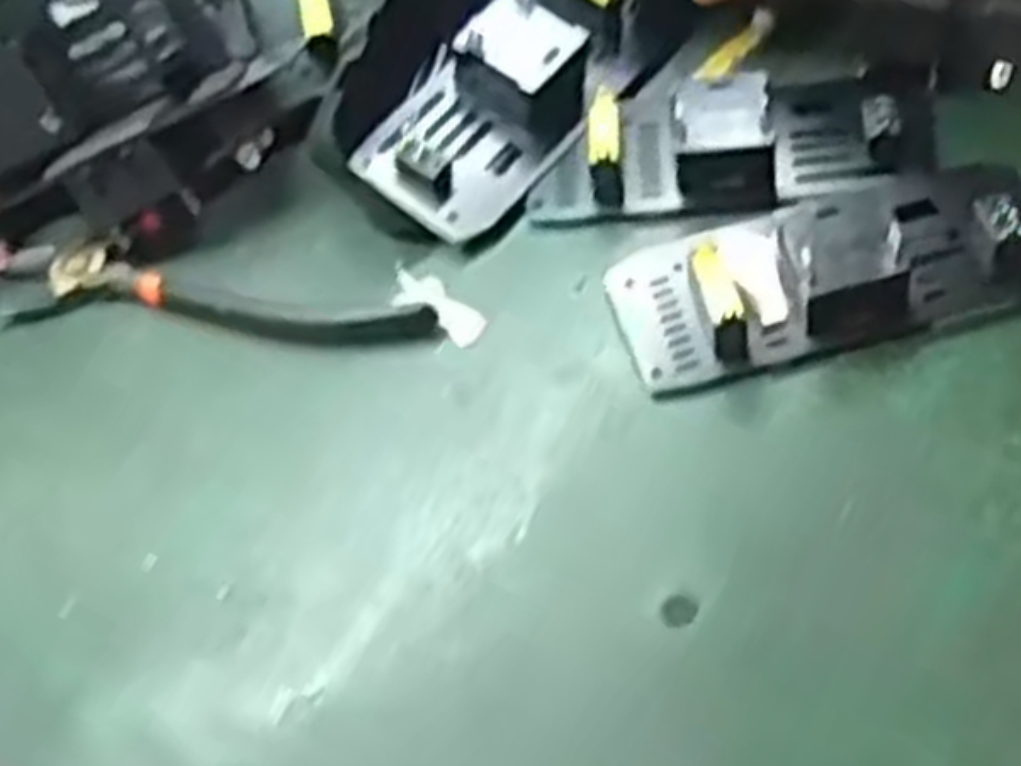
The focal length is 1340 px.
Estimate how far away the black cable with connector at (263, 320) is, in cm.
44.8
